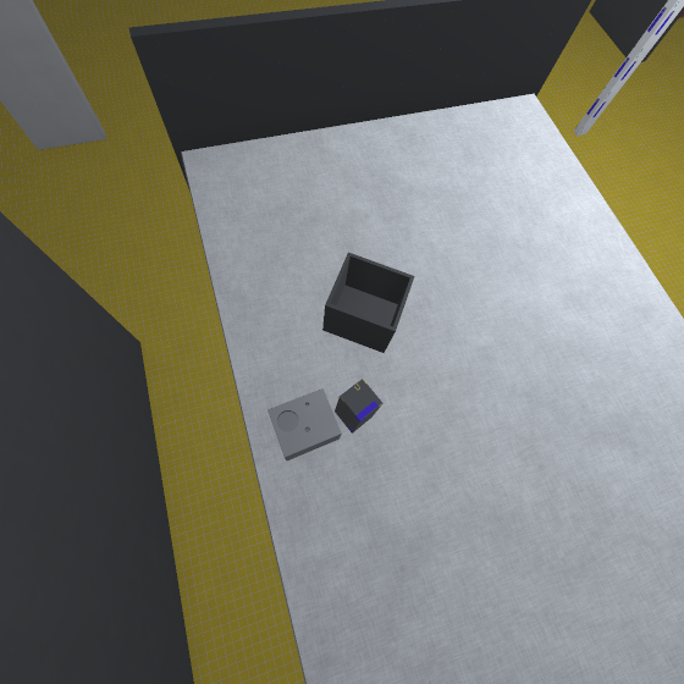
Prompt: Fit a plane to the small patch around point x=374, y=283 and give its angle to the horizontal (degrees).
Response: 90

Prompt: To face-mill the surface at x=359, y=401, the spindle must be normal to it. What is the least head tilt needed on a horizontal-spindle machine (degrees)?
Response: 90

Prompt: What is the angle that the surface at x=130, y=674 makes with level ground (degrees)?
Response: 90

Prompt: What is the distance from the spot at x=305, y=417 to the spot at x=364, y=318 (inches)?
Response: 6.1

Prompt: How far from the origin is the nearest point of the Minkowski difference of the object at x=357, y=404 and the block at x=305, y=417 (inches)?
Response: 0.4

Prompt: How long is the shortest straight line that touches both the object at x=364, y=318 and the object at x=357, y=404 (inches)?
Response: 3.2

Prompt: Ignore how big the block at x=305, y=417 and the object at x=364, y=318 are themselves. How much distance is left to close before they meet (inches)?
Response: 4.0

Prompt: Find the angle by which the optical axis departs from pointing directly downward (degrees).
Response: 22

